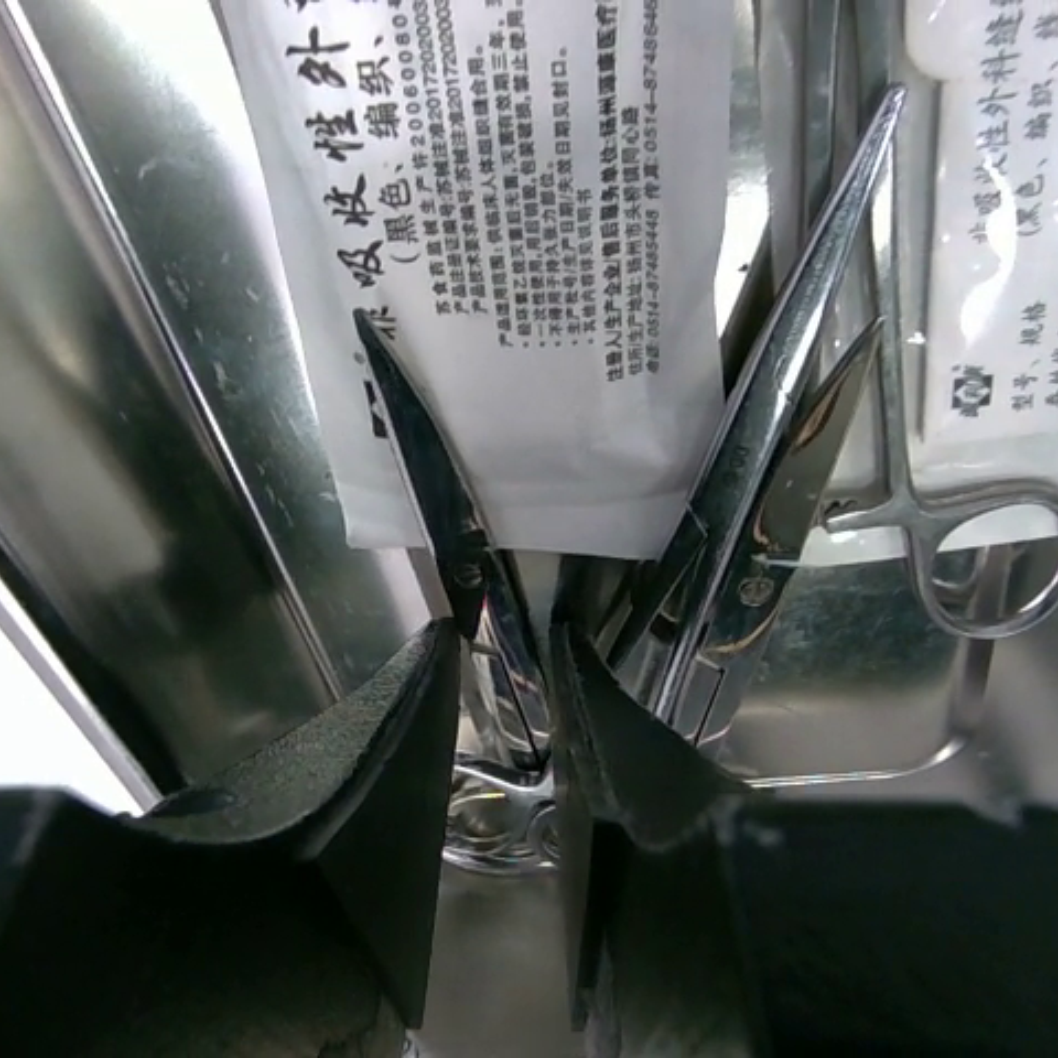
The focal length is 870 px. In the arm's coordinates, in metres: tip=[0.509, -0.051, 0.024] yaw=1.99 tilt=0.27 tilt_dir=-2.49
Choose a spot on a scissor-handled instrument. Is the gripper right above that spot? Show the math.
Scissor-handled instrument: pixel (503, 799)
Where the gripper would land: (506, 638)
Error right in the picture: about -0.002 m
Error up in the picture: about -0.045 m
Picture right, in the arm's axes = (cos(yaw), sin(yaw)) = (cos(1.99), sin(1.99)) = (-0.407, 0.913)
Picture up, in the arm's axes = (-sin(yaw), cos(yaw)) = (-0.913, -0.407)
Move = error right * picture right + error up * picture up = -0.002 * (-0.407, 0.913) + (-0.045) * (-0.913, -0.407) = (0.042, 0.016) m
New position = tip + move = (0.509, -0.051) + (0.042, 0.016) = (0.551, -0.035) m
Length of the move = sqrt(0.042^2 + 0.016^2) = 0.045 m
Lined up (within 0.02 m)? 0.045 >= 0.02, so no
